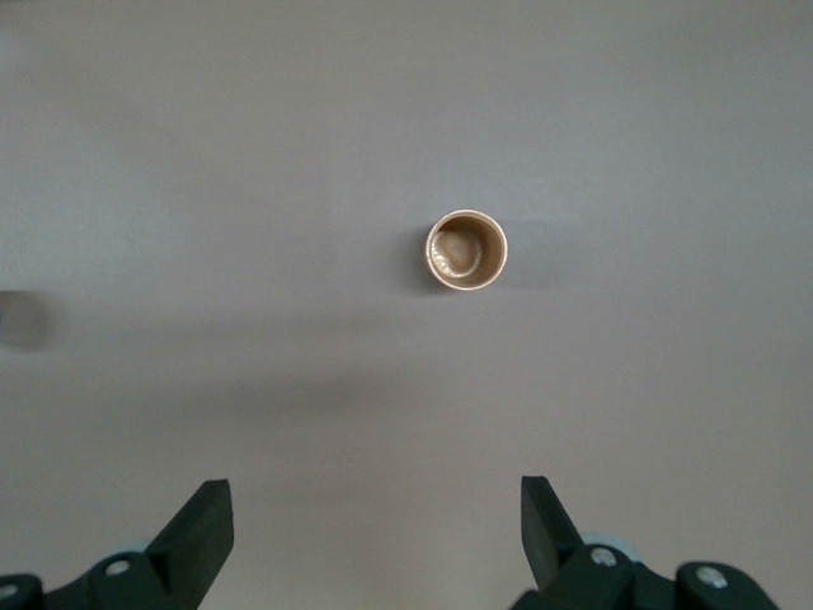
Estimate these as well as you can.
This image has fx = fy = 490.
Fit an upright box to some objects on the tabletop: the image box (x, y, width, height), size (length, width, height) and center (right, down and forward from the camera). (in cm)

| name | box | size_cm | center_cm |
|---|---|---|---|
| brown cup | [424, 210, 84, 81] | [8.4, 8.1, 10.0] | [6.4, -6.0, 56.1] |

